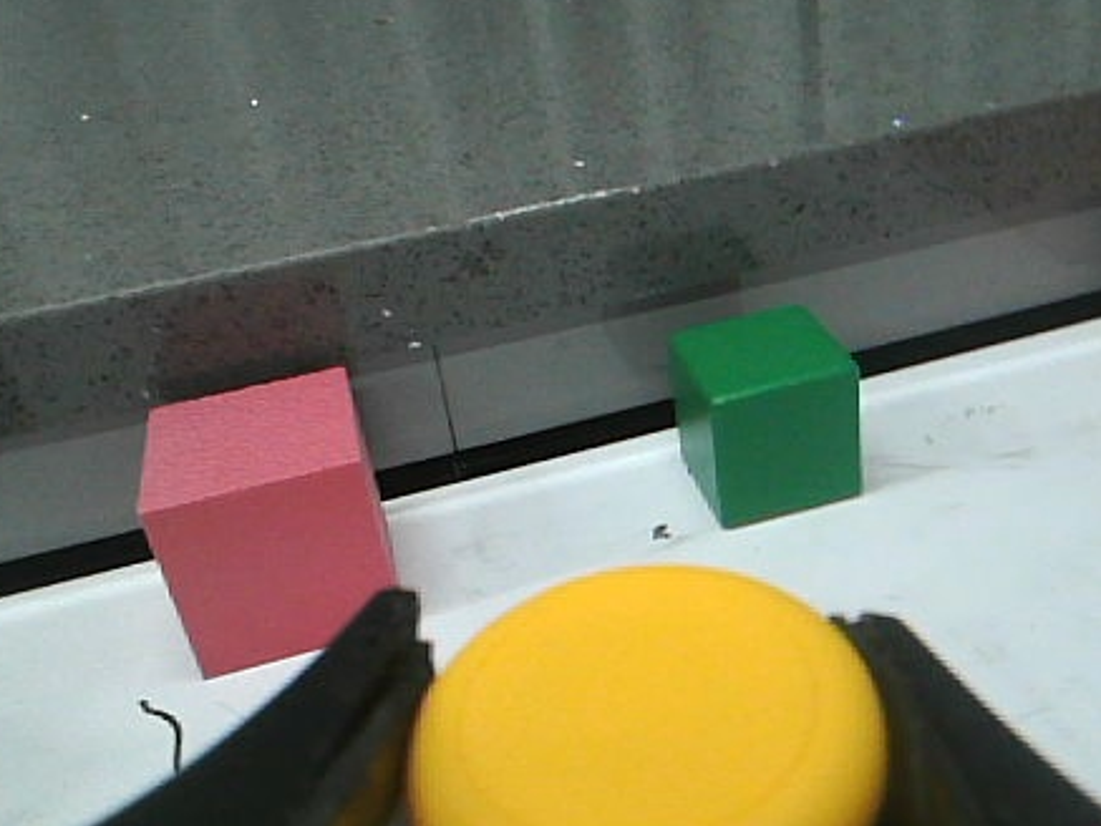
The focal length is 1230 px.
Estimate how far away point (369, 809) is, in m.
0.089
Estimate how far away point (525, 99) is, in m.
0.502
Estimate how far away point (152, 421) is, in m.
0.373
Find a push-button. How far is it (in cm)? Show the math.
Pixel: (648, 756)
Opposite edges: (414, 818), (875, 818)
Span in pixels = 875 - 414 = 461 px
Physical span ~ 3.4 cm
Distance = focal length * physical span / span in pixels = 1230 * 3.4 / 461 = 9.1 cm
